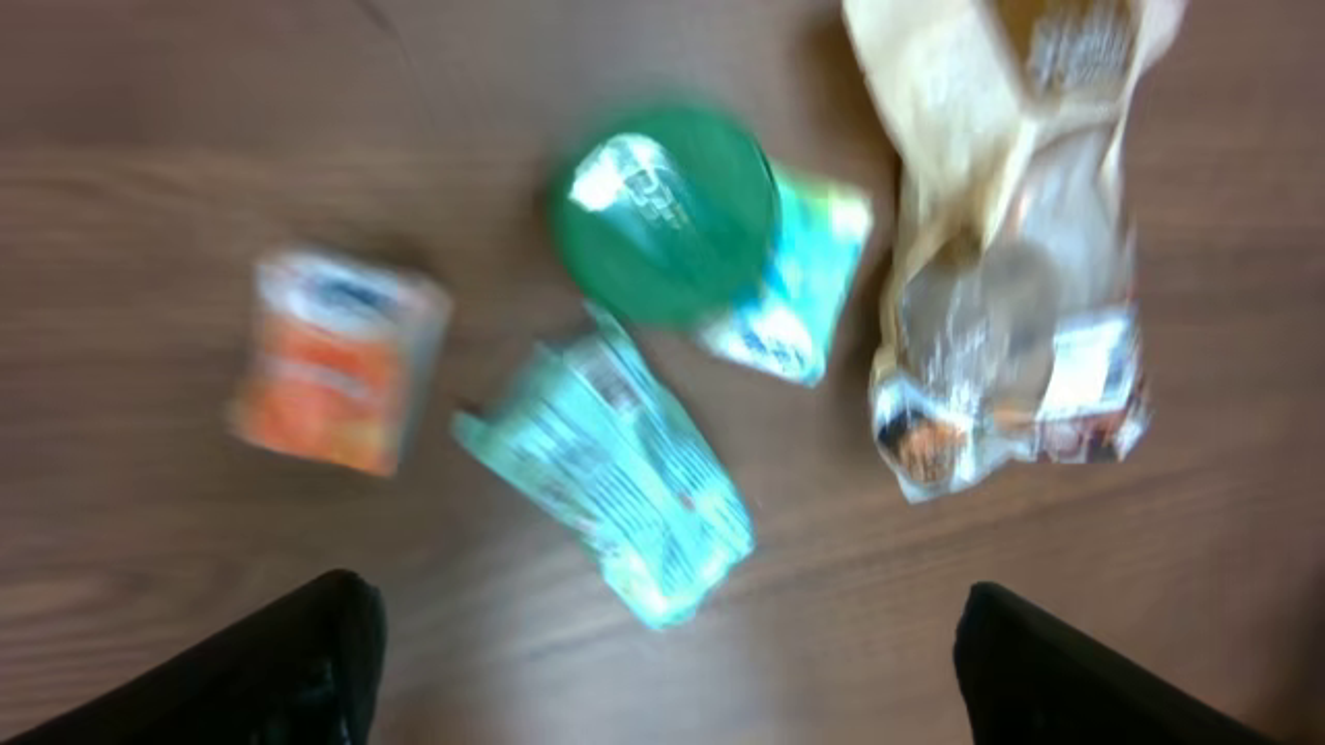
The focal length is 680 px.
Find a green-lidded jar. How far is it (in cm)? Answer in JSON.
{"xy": [665, 193], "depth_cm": 18.9}
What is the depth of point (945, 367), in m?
0.267
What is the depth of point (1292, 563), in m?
0.375
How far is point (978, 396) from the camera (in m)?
0.271
